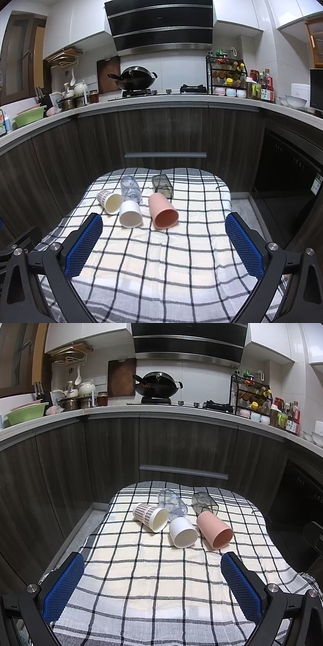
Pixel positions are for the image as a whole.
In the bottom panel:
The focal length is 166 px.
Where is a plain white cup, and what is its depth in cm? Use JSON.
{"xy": [182, 532], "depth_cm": 40.2}
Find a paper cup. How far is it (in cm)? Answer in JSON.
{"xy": [150, 517], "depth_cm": 45.3}
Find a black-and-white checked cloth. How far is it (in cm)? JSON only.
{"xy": [154, 593], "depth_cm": 31.7}
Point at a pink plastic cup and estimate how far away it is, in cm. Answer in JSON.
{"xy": [214, 529], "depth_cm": 40.9}
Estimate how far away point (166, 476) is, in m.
1.069
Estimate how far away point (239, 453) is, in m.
0.890
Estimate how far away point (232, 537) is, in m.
0.465
